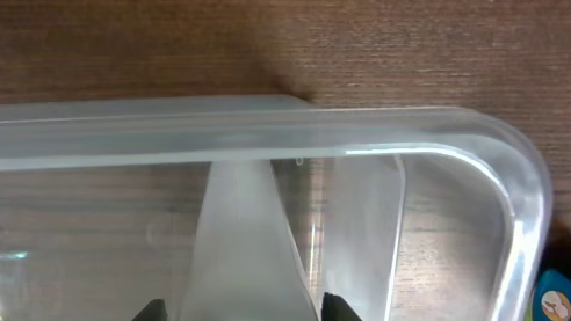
forward reach from the jaw tips to the container seen at x=30, y=199:
0.07 m
sideways offset of the container seen at x=30, y=199 from fingertips:
left: 0.09 m
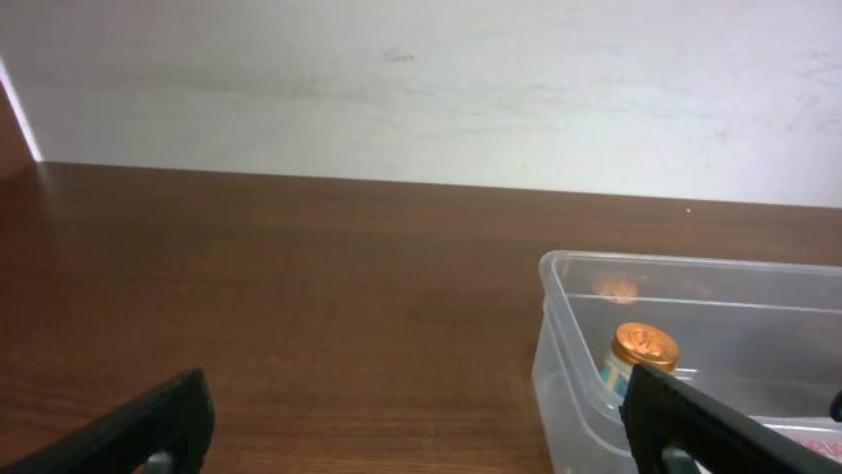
forward reach from the jaw tips to the small jar seen at x=645, y=344:
0.15 m
sideways offset of the small jar seen at x=645, y=344 from fingertips:
right: 0.15 m
